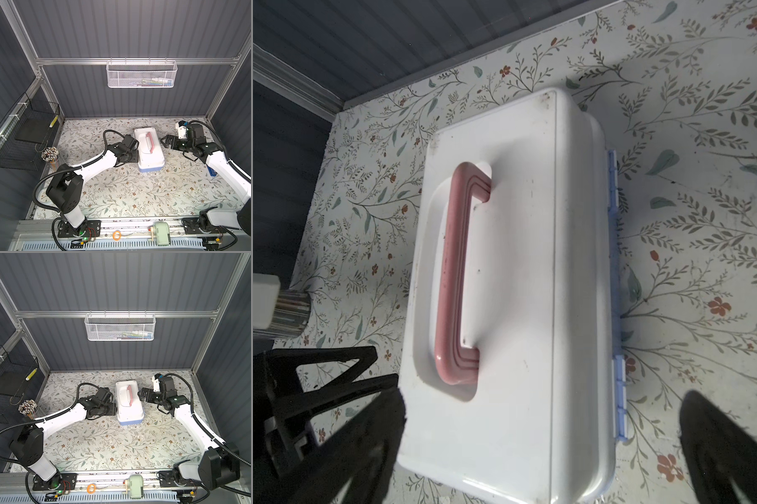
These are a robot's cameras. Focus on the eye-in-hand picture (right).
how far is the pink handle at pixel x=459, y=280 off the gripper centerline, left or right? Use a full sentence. Taken left-right from the claw, the pink handle at pixel x=459, y=280 is located 4.6 cm to the left.
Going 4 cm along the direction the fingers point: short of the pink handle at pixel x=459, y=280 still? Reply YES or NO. YES
